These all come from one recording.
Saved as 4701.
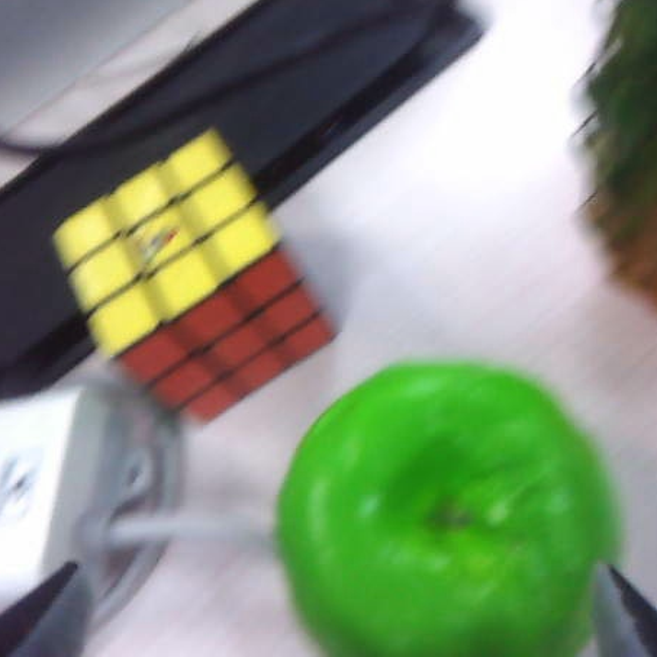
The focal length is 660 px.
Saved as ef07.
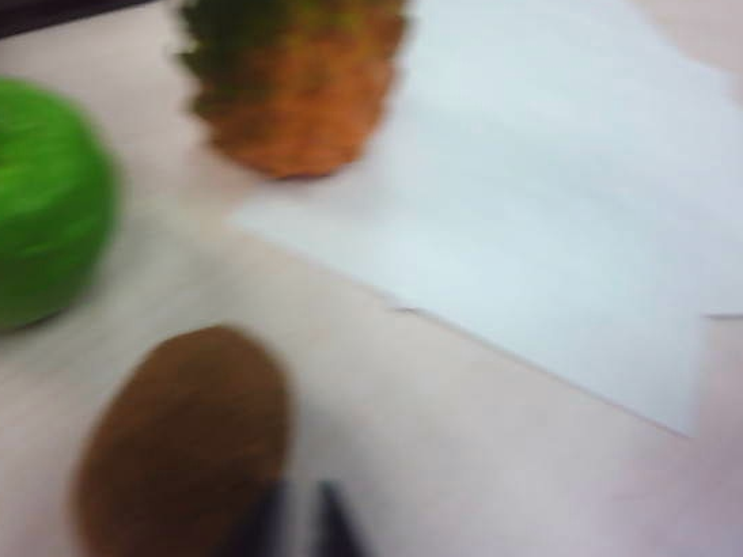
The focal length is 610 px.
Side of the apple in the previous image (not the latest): right.
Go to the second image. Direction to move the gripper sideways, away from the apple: right.
